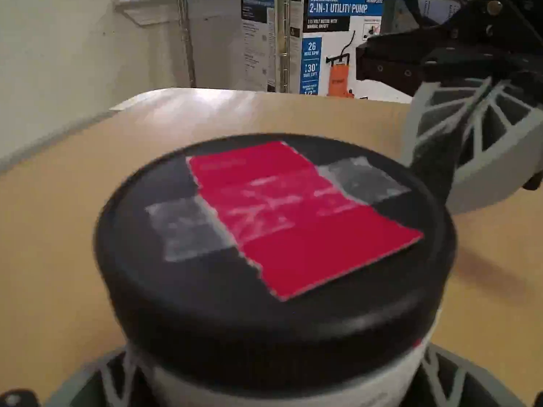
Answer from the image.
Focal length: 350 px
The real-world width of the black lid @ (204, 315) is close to 6.2 cm.
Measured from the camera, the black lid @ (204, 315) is 5.1 cm away.
